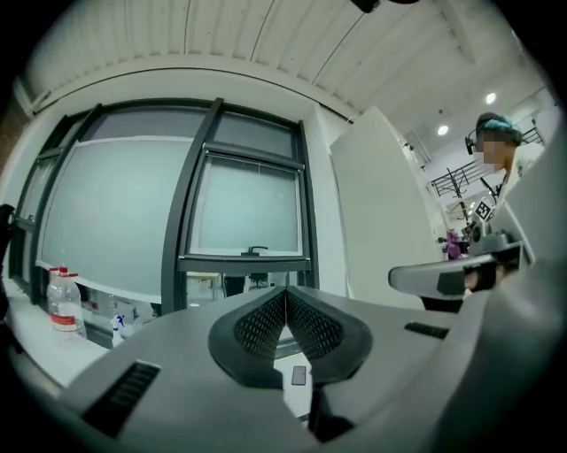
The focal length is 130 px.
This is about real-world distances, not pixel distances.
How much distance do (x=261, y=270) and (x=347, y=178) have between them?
0.756 m

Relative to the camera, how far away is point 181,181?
67.8cm

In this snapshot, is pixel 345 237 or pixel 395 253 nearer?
pixel 395 253

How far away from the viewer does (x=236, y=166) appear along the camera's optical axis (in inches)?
38.67

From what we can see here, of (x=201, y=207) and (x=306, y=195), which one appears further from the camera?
(x=306, y=195)

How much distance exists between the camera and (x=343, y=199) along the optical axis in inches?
29.08

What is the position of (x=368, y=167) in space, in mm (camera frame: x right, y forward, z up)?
(426, 585, 292)

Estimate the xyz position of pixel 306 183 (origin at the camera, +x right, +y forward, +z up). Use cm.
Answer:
(18.9, 108.2, 34.7)

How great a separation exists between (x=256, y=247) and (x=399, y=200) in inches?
31.93

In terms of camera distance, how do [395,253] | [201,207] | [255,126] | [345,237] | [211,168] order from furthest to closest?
[255,126], [211,168], [201,207], [345,237], [395,253]

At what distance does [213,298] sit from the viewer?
0.717 m

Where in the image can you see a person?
(496, 156)

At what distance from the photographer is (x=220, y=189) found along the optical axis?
886 mm

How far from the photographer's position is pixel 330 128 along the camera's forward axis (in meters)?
1.079

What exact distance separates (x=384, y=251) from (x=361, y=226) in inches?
6.76

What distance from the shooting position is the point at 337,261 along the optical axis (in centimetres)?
73.9

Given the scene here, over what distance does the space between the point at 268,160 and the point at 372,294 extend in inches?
43.12

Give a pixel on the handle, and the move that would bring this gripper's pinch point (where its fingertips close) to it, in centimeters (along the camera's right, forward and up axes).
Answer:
(252, 254), offset (-20.6, 70.9, -13.3)

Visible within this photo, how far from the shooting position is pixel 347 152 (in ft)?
2.348
